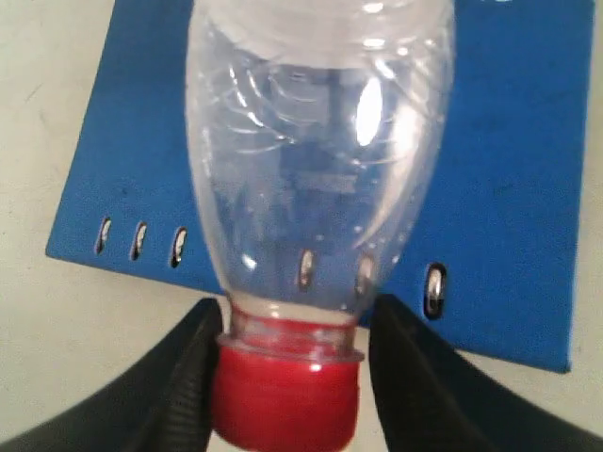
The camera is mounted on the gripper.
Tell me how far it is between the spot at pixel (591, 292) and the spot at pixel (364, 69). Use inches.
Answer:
3.5in
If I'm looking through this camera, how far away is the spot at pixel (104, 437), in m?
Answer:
0.062m
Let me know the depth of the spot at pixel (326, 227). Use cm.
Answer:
12.4cm
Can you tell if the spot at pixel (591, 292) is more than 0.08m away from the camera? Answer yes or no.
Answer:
Yes
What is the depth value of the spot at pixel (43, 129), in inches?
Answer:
9.9in
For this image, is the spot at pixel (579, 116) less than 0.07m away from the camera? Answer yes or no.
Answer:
No
